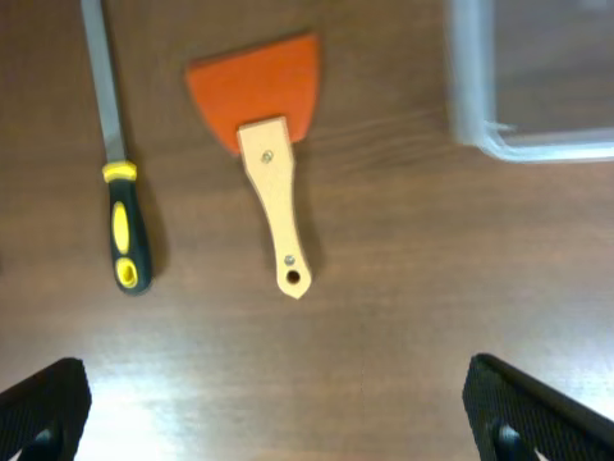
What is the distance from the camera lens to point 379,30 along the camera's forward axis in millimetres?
287

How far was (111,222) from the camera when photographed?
1.017 feet

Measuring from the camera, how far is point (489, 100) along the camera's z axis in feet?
0.94

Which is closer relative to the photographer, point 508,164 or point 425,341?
point 508,164

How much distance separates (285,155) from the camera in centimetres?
29.5

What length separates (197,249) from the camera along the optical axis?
1.063 feet

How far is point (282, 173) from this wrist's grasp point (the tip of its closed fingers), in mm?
217

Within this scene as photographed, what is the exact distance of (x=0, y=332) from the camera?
1.171ft

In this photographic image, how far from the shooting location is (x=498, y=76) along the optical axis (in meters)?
0.28

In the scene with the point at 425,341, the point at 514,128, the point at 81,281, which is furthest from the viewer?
the point at 81,281

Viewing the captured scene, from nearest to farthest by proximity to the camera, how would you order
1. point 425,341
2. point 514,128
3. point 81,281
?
point 514,128 → point 425,341 → point 81,281

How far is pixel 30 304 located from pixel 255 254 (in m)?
0.21

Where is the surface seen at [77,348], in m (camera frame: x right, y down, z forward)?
(-0.201, 0.104, 0.350)

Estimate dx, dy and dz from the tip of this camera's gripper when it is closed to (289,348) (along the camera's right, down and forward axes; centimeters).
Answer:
(-0.7, 5.9, 23.2)

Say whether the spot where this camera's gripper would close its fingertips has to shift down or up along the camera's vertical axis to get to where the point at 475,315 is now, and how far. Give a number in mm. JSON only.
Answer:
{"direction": "down", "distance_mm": 28}

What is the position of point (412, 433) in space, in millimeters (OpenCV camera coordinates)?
(81, 157, 325)

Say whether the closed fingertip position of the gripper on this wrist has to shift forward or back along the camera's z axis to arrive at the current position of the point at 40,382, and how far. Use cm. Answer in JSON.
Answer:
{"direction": "back", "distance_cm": 1.9}

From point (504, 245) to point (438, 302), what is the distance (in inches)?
2.41

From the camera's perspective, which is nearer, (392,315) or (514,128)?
(514,128)

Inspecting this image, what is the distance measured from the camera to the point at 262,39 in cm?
29.6

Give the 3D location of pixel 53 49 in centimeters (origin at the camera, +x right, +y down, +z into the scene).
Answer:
(-20.1, -14.3, 31.4)

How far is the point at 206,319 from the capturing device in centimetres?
33.2

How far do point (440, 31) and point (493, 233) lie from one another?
142mm

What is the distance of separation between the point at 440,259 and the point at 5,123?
36.4 centimetres

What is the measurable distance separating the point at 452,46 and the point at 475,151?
7.2cm

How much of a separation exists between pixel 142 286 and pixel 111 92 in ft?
0.50
